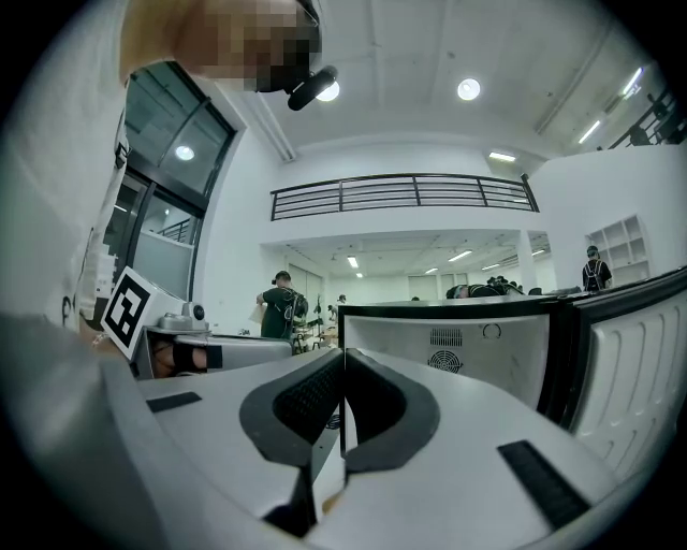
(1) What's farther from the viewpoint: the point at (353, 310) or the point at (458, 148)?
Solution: point at (458, 148)
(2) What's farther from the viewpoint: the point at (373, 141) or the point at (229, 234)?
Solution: point at (373, 141)
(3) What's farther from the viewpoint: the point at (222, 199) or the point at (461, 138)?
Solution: point at (461, 138)
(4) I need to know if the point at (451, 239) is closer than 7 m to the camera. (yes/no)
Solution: yes
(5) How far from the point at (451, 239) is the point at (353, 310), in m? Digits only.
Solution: 3.62
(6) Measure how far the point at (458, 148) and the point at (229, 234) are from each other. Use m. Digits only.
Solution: 5.22
